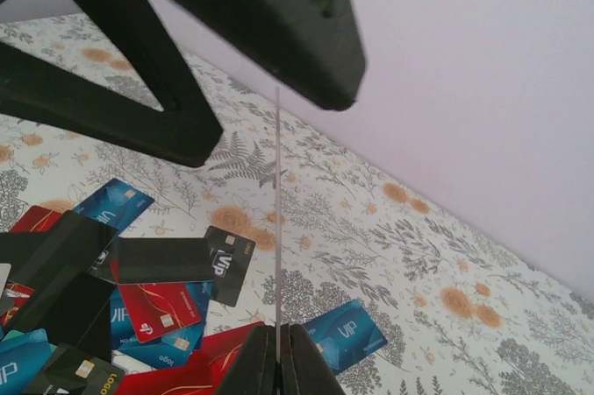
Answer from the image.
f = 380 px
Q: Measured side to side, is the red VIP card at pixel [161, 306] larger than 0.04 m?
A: yes
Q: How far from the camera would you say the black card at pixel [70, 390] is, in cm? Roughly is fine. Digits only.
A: 26
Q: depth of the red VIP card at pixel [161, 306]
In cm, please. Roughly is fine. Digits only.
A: 32
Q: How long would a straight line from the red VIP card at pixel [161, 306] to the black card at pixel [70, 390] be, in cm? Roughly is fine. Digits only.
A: 9
